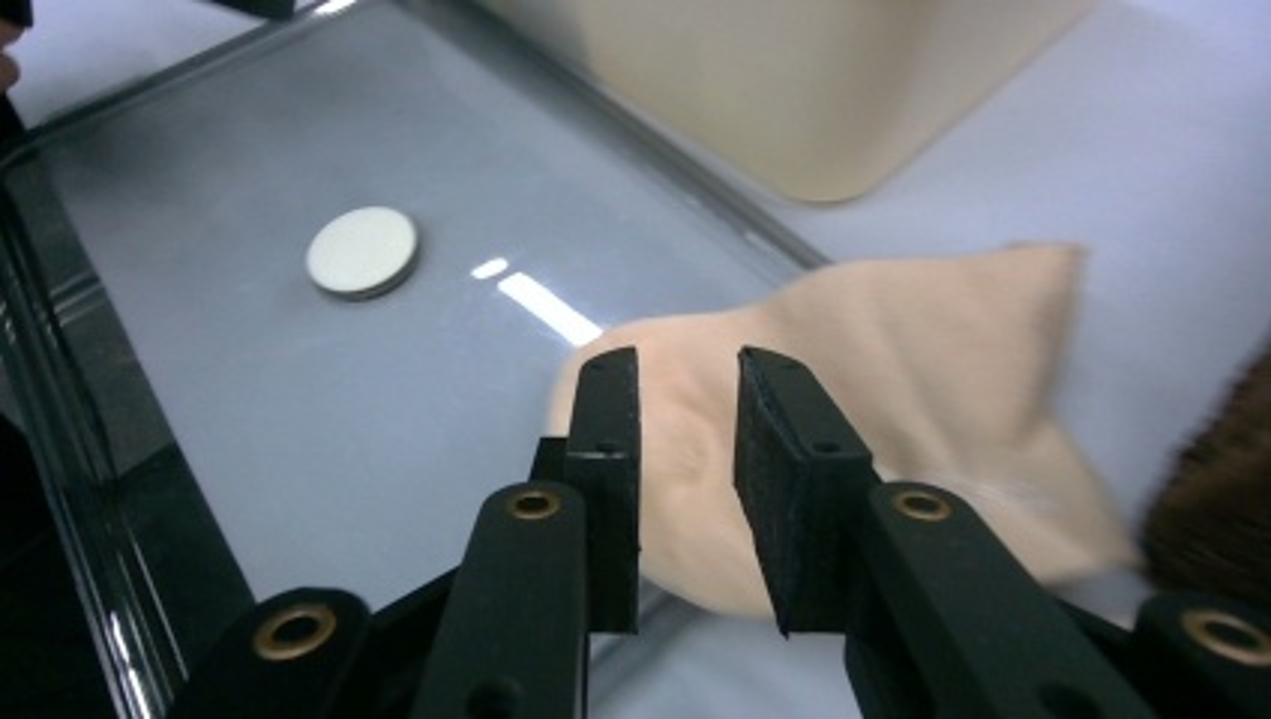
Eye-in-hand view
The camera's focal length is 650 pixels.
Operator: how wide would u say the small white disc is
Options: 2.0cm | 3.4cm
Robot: 3.4cm
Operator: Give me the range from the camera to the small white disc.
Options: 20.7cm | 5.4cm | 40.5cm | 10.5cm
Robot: 20.7cm
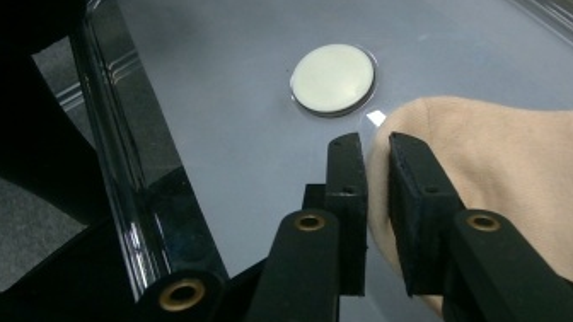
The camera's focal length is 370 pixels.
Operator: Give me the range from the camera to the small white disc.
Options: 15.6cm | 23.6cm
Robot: 15.6cm
